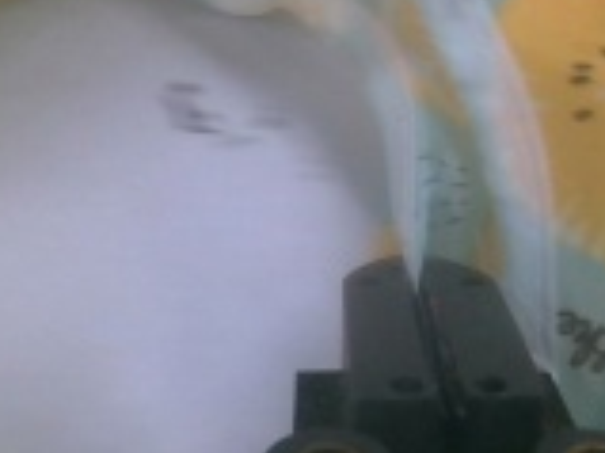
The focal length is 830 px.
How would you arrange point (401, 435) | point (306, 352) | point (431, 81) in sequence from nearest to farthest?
point (401, 435)
point (306, 352)
point (431, 81)

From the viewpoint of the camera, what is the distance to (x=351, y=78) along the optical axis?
5.30 inches

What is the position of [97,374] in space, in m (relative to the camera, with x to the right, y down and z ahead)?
(-0.029, 0.021, 0.118)

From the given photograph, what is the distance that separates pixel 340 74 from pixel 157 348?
52 mm

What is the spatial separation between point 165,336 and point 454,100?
2.10 inches

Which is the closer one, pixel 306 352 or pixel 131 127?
pixel 306 352

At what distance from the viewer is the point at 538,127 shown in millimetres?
119

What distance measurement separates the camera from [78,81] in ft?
0.479

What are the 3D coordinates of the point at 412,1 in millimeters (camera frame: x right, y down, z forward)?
(17, -34, 126)

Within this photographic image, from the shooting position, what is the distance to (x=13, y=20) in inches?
5.74

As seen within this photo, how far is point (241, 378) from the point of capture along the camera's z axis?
97mm

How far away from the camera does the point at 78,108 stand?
143 mm

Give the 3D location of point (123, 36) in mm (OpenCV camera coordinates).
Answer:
(-30, -32, 142)

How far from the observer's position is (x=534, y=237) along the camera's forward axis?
0.342 ft

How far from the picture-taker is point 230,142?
12.9 cm

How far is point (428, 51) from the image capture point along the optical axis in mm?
123

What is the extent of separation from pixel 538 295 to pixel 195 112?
0.068m

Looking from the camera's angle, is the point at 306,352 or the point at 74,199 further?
the point at 74,199

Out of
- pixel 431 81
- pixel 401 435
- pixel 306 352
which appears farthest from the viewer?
pixel 431 81

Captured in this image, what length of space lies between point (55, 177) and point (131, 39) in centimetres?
2.6

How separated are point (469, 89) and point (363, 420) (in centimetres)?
5.9

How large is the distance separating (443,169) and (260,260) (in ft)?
0.092

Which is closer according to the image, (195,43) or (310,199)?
(310,199)
